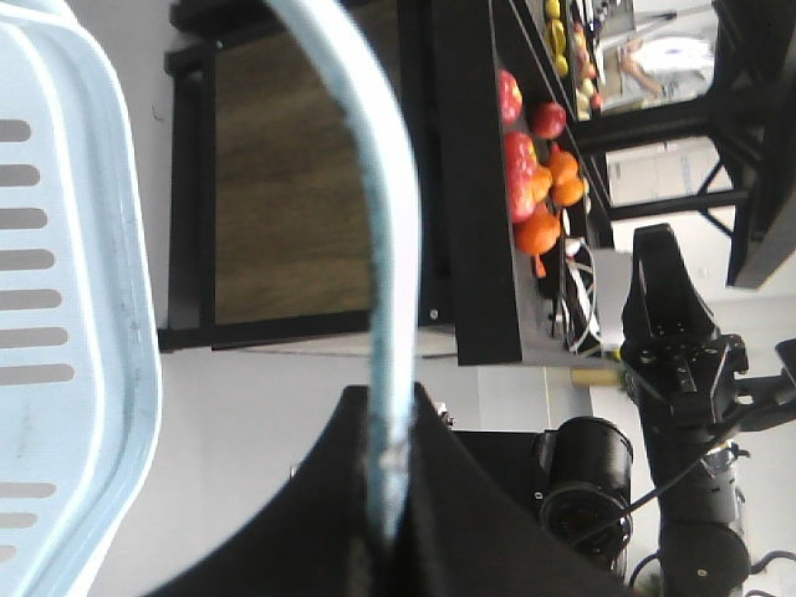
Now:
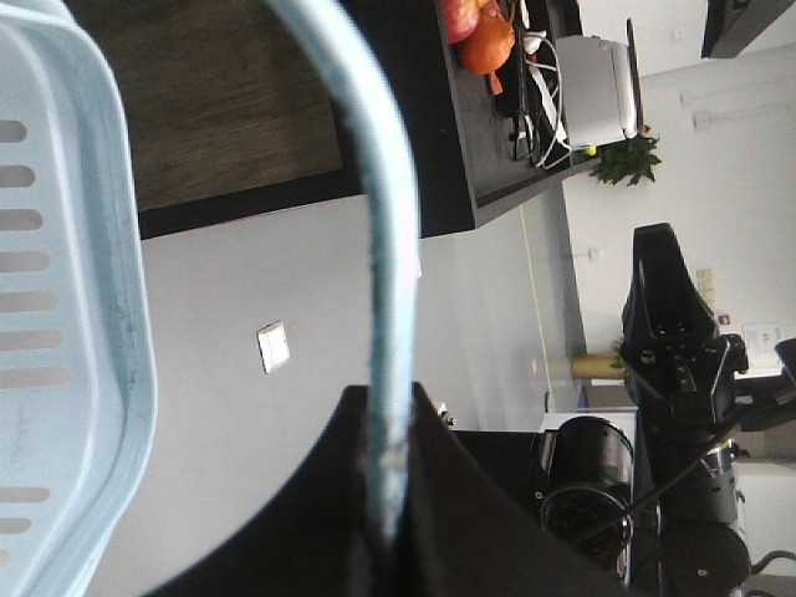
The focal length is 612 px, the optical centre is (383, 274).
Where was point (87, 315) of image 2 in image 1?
moved
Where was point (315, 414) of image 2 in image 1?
hidden
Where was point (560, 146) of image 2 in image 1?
[592, 337]
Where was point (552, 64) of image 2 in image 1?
[589, 265]
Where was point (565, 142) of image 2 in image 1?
[597, 334]
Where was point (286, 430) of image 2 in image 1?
hidden
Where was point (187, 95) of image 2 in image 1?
[294, 235]
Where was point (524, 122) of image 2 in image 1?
[561, 306]
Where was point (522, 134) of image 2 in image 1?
[559, 318]
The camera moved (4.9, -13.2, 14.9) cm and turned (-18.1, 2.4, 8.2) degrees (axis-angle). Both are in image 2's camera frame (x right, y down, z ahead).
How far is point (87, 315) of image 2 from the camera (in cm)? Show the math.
Match in image 1: it moved, so can't triangulate
Estimated depth ≈ 25.2 cm
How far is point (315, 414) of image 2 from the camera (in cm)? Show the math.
Match in image 1: hidden, so can't triangulate
Estimated depth ≈ 186.5 cm
